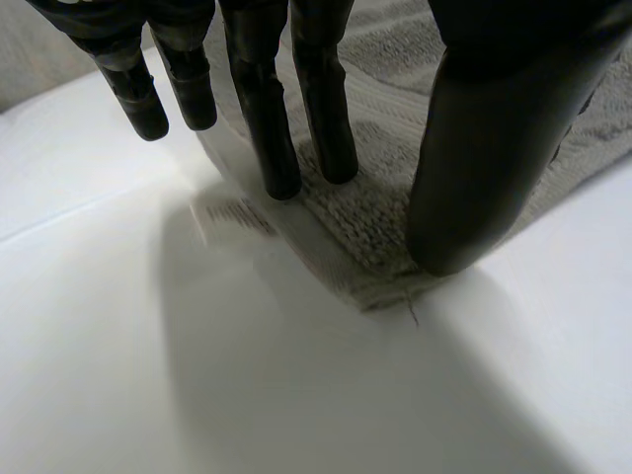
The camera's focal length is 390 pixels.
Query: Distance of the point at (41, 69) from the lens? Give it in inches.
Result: Approx. 24.5 inches
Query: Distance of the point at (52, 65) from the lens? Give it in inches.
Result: Approx. 24.6 inches
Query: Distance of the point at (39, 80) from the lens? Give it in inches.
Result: Approx. 24.8 inches
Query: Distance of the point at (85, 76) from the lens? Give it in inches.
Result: Approx. 24.9 inches
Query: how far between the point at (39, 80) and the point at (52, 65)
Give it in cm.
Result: Approx. 3.4 centimeters
